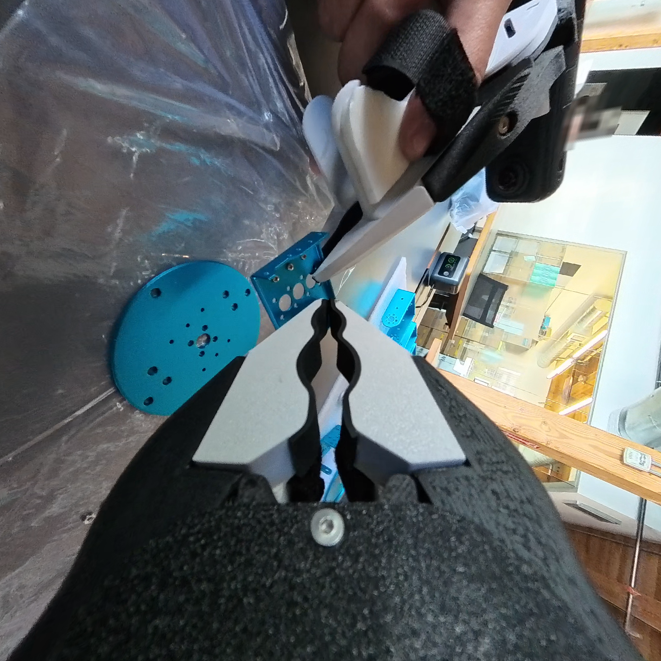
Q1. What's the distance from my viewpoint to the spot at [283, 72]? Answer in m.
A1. It's 0.134 meters away.

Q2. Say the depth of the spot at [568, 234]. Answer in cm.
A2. Its depth is about 452.2 centimeters.

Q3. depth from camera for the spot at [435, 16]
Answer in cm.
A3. Maybe 9.4 centimeters.

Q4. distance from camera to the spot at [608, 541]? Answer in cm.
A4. That's 388.7 centimeters.

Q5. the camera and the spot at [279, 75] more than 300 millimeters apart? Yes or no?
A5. No

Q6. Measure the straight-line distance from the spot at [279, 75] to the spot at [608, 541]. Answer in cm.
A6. approx 622.7 centimeters

